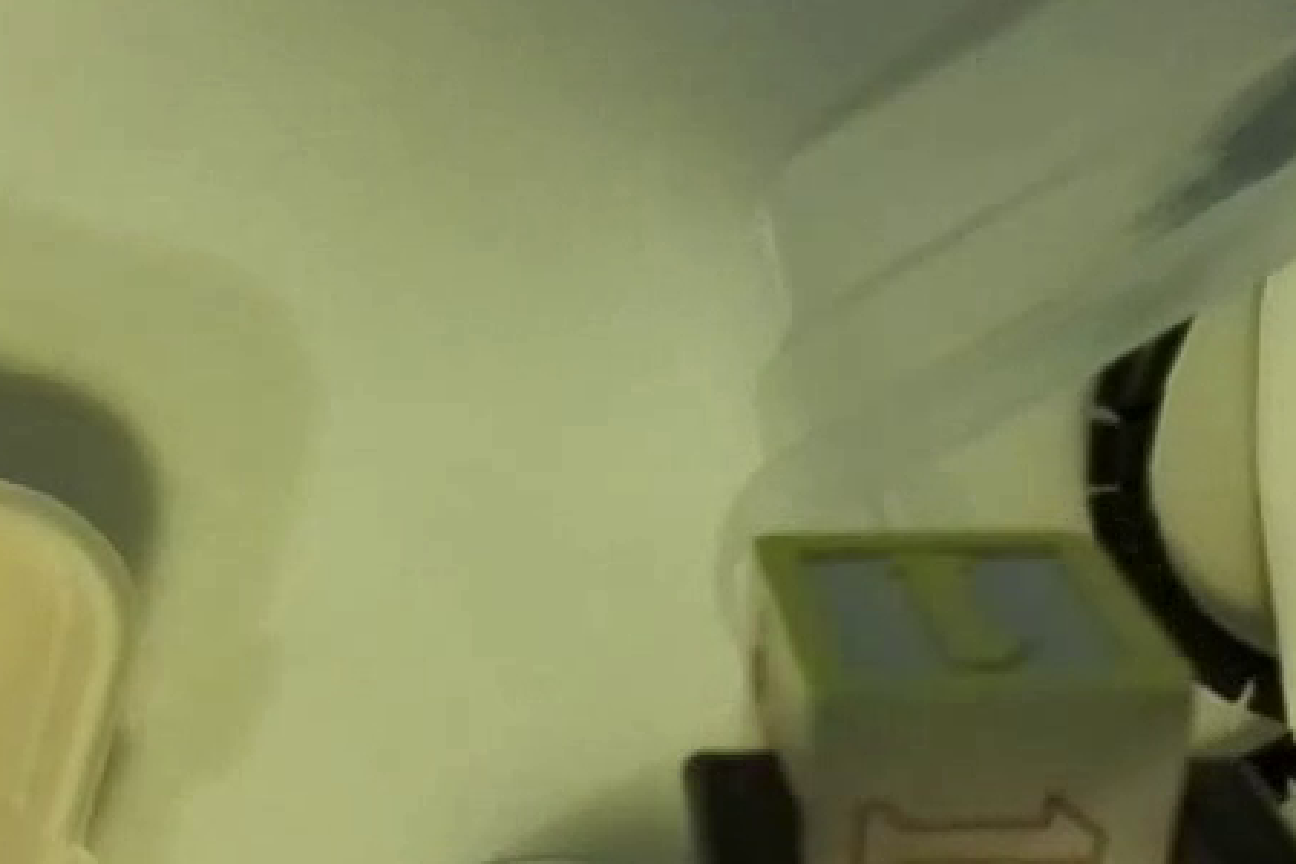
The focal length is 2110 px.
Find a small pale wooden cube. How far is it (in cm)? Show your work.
Location: (966, 660)
Opposite edges: (796, 784), (1182, 784)
Span in the image = 1182 − 796 = 386 px
Real span ≈ 2.9 cm
Depth = focal length × real span / span in the image = 2110 × 2.9 / 386 = 15.9 cm
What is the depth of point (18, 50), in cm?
28.2
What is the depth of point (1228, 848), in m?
0.150
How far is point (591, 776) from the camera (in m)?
0.370
